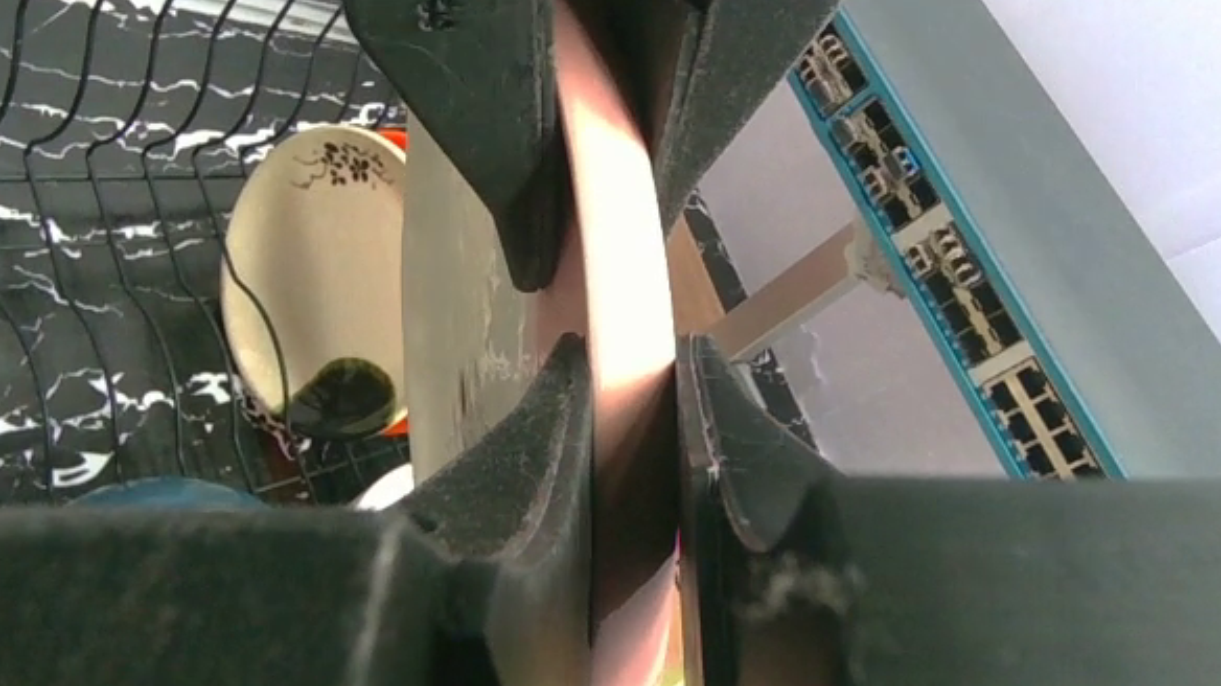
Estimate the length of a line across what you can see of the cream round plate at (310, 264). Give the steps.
Real span ≈ 14.9 cm
Edge pixels: (313, 128), (313, 436)
Apparent span = 436 - 128 = 308 px
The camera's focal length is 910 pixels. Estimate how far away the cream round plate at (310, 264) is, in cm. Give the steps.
Depth = focal length * real span / apparent span = 910 * 14.9 / 308 = 44.0 cm
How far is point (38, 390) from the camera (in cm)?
38.9
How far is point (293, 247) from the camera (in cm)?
45.3
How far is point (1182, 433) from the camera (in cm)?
40.9
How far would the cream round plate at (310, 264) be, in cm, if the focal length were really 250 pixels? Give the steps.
Depth = focal length * real span / apparent span = 250 * 14.9 / 308 = 12.1 cm
